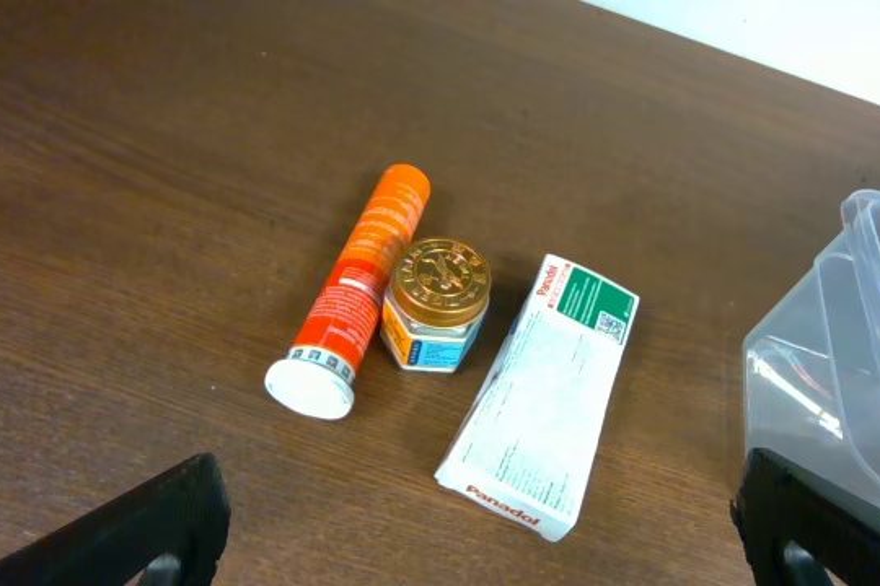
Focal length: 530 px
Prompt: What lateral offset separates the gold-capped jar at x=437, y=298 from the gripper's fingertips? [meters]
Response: 0.019 meters left, approximately.

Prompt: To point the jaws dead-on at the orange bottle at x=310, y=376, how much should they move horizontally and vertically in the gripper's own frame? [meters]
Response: Move 0.066 meters left and 0.042 meters down.

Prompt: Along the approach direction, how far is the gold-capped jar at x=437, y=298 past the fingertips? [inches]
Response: That'd be 4.4 inches.

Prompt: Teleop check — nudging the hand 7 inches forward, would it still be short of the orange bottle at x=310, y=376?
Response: no

